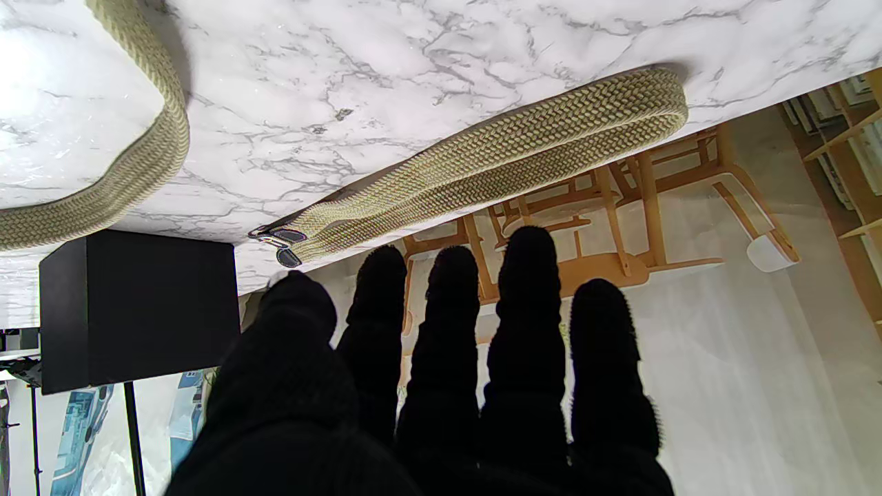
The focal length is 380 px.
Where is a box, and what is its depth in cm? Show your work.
Pixel: (139, 304)
Edge pixels: (127, 232), (140, 379)
Span in the image = √((140 − 127)² + (379 − 232)²) = 148 px
Real span ≈ 14.4 cm
Distance from the camera = focal length × real span ÷ span in the image = 380 × 14.4 ÷ 148 = 37.0 cm
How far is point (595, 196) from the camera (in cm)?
59.2
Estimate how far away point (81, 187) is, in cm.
27.6
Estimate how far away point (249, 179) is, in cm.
31.2
